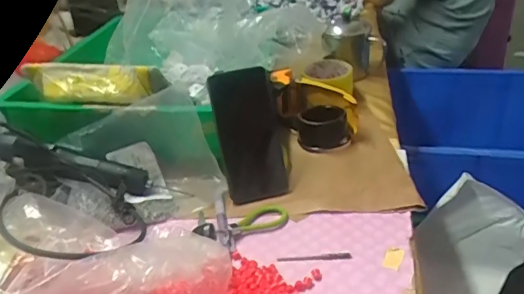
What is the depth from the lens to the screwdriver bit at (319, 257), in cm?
51.7
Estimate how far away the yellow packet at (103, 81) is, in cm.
68.4
